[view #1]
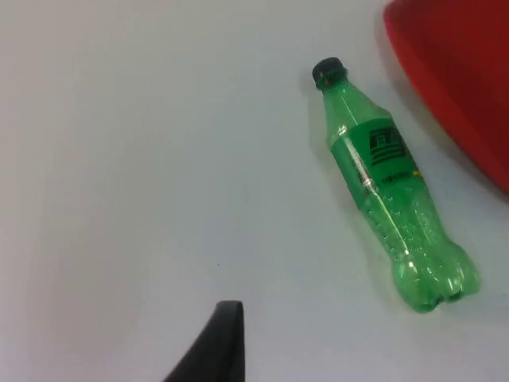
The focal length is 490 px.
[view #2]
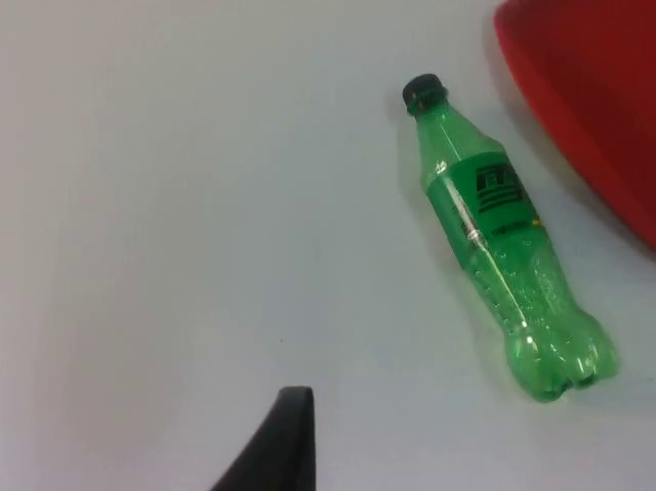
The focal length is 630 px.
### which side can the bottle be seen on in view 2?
Right

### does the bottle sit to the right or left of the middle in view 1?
Right

